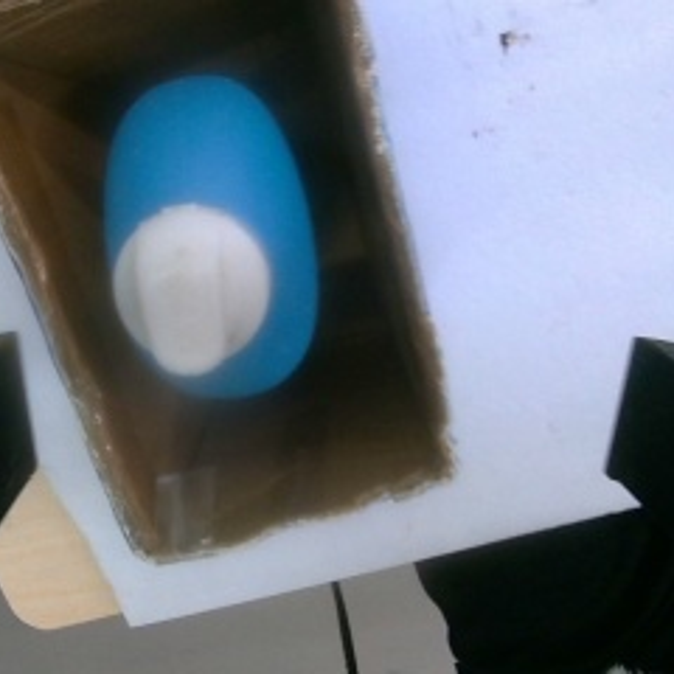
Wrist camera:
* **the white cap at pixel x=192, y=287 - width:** 32 millimetres
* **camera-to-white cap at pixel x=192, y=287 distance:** 118 millimetres
